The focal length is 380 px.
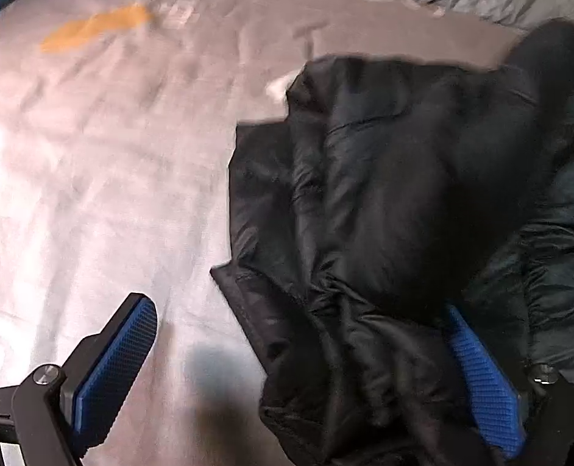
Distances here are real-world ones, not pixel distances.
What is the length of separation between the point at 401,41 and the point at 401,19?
7.6cm

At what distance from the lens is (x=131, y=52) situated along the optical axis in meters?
0.303

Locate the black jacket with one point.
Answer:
(446, 222)

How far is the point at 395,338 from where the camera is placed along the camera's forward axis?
9.9 cm

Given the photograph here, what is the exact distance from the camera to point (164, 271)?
16.0cm

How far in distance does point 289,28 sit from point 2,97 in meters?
0.320

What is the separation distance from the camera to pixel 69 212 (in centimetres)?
17.0

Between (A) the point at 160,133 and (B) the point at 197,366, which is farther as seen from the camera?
(A) the point at 160,133

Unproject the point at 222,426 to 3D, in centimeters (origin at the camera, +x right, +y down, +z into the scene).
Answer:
(-2.3, 7.0, 12.0)

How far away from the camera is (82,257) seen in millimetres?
155

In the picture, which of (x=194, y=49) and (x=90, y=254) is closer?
(x=90, y=254)

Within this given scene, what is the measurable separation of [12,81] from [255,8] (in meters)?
0.313

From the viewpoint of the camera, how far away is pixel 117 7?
390mm

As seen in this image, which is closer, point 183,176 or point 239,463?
point 239,463

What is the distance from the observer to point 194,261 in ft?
0.548

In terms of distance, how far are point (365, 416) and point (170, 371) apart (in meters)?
0.075

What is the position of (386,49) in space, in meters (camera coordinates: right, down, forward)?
(0.116, -0.212, 0.389)

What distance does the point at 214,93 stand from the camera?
10.77 inches
